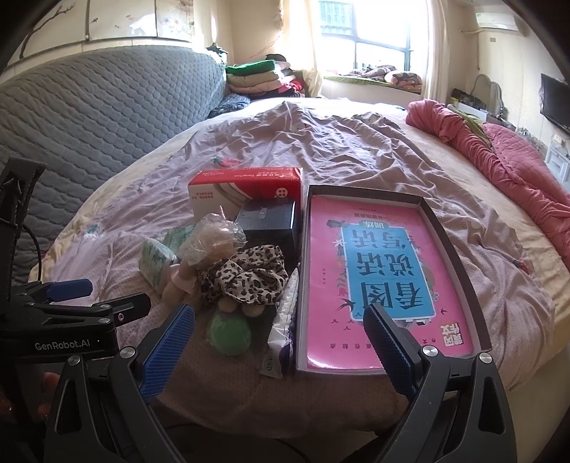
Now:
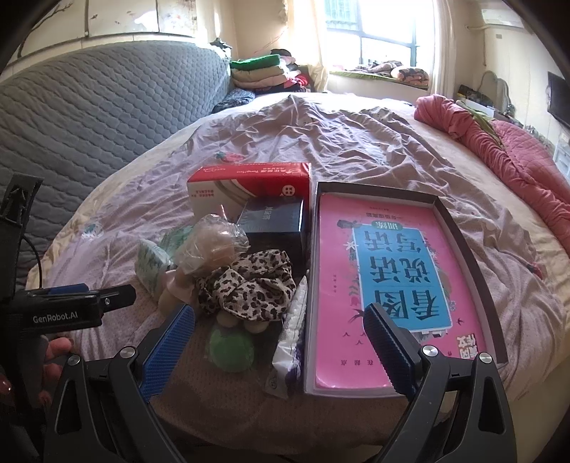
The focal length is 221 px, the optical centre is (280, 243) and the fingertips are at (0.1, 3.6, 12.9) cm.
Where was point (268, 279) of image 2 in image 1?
[264, 269]
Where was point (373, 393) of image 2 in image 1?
[360, 372]
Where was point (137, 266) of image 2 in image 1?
[141, 263]
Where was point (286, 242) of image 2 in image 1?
[280, 238]
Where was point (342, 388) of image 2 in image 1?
[331, 368]
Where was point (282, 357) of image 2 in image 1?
[276, 336]
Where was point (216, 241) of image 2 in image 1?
[217, 237]
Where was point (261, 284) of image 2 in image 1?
[257, 273]
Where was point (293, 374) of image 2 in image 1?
[286, 351]
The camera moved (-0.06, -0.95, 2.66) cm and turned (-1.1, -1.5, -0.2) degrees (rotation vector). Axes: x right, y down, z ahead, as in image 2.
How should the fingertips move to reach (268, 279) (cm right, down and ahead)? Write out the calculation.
Same point in image 1: (264, 269)
Lens distortion: small
With the camera's turn undone = (264, 269) rotated by (1.1, 1.5, 0.2) degrees = (270, 265)
Parallax in y = 265 - 279 = -14 px
Pixels from centre = 265 - 243 = 22 px
Depth = (focal length * move down - pixels from centre * move ahead) / parallax = (221 * (-0.95) - 22 * 2.66) / (-14) = (-209.95 - 58.52) / (-14) = -268.47 / (-14) = 19.2 cm
Right of the camera = (x - centre x) * depth / focal length = (268 - 280) * 19.2 / 221 = -1.0 cm
Down from the camera = (y - centre y) * depth / focal length = (279 - 243) * 19.2 / 221 = 3.1 cm
From the fingertips = (right, down, depth) - fingertips = (-1.0, 3.1, 19.2) - (0.1, 3.6, 12.9) = (-1.1, -0.5, 6.3) cm
Between the fingers? no
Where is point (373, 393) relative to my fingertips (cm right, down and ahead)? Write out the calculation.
Same point in image 1: (360, 372)
Lens distortion: too large to triangulate
Estimated depth ≈ 13.2 cm
Right of the camera ≈ 7.2 cm
Down from the camera ≈ 11.7 cm
From the fingertips = (right, down, depth) - fingertips = (7.2, 11.7, 13.2) - (0.1, 3.6, 12.9) = (7.1, 8.1, 0.3) cm
Between the fingers? no
